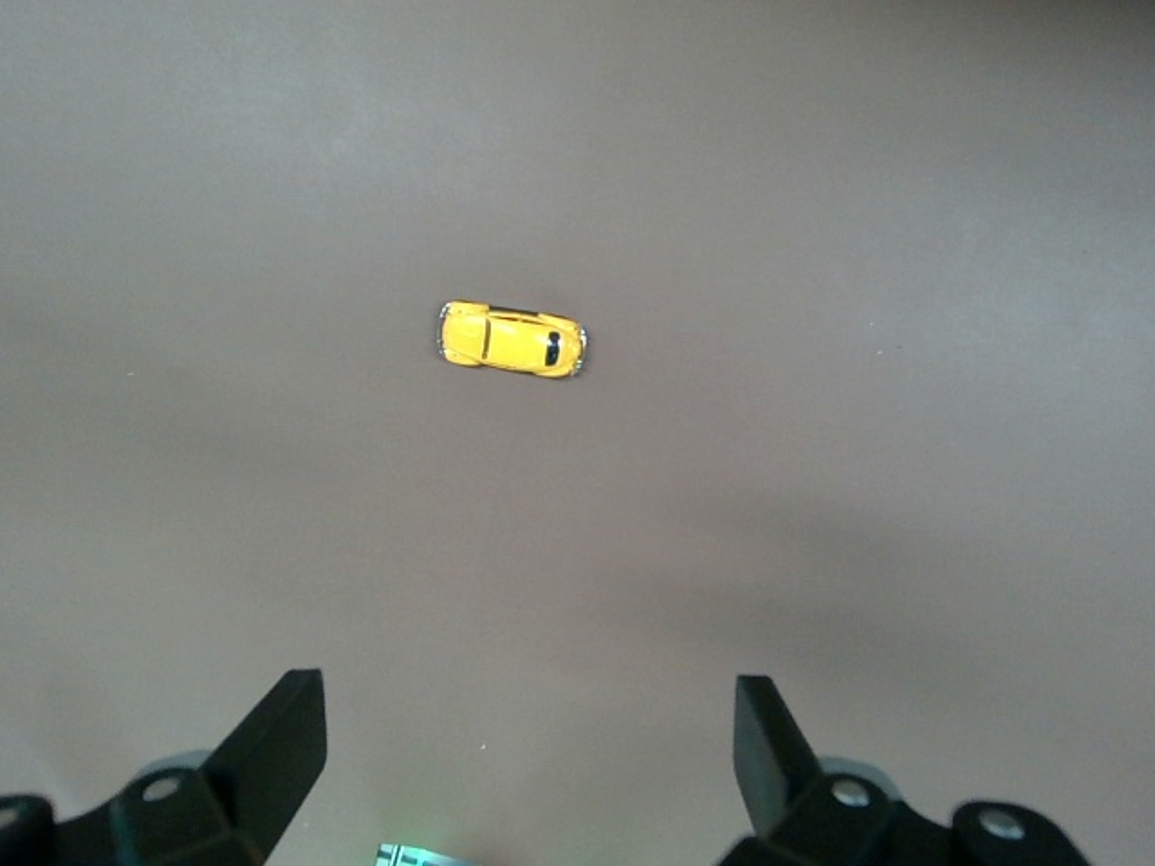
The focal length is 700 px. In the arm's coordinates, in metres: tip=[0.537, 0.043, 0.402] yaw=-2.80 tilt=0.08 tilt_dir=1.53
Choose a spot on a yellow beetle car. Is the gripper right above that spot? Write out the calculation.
Yellow beetle car: at (479, 334)
Where the gripper would land: (578, 413)
Error right in the picture ≈ -0.071 m
Error up in the picture ≈ 0.066 m
Picture right, in the arm's axes = (cos(yaw), sin(yaw)) = (cos(-2.80), sin(-2.80)) = (-0.942, -0.335)
Picture up, in the arm's axes = (-sin(yaw), cos(yaw)) = (0.335, -0.942)
Move = error right * picture right + error up * picture up = -0.071 * (-0.942, -0.335) + 0.066 * (0.335, -0.942) = (0.089, -0.038) m
Target = tip + move = (0.537, 0.043) + (0.089, -0.038) = (0.626, 0.005) m
Length of the move = sqrt(0.089^2 + (-0.038)^2) = 0.097 m
Lined up (within 0.02 m)? 0.097 >= 0.02, so no
